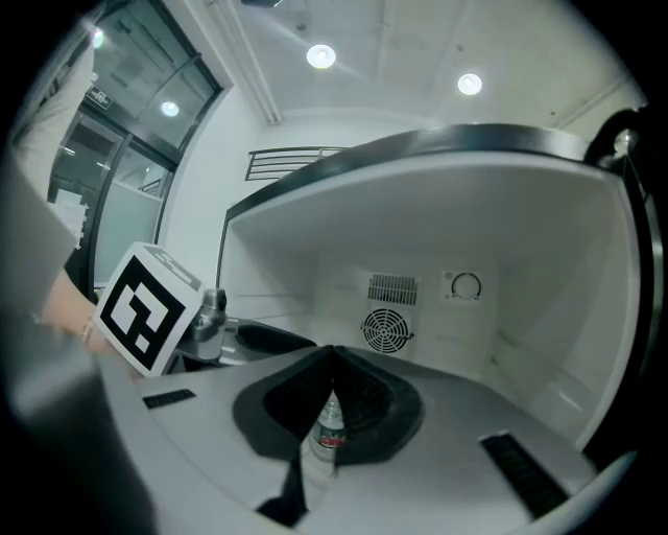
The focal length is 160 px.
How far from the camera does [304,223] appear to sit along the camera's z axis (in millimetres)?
162

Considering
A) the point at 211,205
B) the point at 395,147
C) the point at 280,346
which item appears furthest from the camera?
the point at 211,205

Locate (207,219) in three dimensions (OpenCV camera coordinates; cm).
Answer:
(-220.2, -85.9, 219.8)

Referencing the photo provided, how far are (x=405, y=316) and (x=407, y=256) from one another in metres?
0.100

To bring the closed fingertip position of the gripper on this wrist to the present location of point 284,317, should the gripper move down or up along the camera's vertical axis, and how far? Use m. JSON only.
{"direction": "down", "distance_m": 0.041}

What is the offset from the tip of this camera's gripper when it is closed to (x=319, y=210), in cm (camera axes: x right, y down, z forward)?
(-0.6, -10.4, 2.3)

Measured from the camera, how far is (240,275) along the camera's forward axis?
221 millimetres

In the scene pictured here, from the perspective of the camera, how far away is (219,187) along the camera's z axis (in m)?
2.310

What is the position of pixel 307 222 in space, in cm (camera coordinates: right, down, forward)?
(-2.9, -5.0, 16.0)

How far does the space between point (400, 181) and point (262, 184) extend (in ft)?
10.947

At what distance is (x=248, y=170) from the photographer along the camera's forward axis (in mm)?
2831

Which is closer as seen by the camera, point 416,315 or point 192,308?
point 416,315

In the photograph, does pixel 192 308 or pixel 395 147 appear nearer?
pixel 395 147

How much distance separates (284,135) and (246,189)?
1.682m

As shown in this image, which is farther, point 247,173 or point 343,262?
point 247,173

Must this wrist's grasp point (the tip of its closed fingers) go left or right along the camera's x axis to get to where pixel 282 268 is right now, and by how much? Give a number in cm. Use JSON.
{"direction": "left", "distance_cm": 9.2}

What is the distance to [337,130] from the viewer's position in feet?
9.336

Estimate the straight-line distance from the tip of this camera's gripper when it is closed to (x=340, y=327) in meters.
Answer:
0.223

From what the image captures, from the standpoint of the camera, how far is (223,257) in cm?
20.1

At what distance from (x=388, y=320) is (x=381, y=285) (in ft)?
0.205

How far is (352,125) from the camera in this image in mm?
2837

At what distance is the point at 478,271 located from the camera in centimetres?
18.6

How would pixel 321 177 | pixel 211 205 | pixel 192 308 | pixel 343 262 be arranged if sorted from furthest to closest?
pixel 211 205
pixel 192 308
pixel 343 262
pixel 321 177

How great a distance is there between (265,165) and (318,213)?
3.756 meters

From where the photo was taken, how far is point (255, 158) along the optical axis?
2.856 meters

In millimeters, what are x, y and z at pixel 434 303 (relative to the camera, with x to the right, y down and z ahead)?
(158, 53, 223)

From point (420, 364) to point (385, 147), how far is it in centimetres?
29.2
